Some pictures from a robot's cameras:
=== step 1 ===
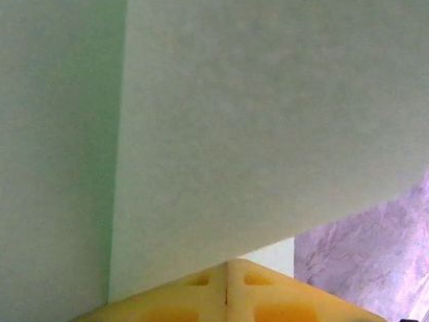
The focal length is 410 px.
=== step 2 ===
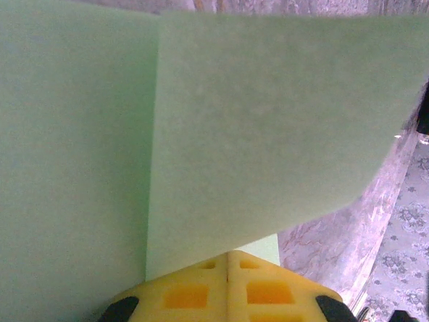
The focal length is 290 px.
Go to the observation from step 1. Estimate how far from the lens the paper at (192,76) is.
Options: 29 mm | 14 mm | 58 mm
58 mm
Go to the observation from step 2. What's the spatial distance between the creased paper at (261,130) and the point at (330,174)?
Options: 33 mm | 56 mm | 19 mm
33 mm
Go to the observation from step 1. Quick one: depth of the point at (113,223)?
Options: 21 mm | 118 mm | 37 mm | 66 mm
66 mm
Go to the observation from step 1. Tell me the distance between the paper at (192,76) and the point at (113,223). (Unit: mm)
27 mm
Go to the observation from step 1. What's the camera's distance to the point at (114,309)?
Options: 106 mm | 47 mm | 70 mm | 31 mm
70 mm
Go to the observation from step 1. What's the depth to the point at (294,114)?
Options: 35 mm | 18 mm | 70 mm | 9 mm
70 mm
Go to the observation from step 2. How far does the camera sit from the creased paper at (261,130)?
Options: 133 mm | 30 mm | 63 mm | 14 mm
63 mm
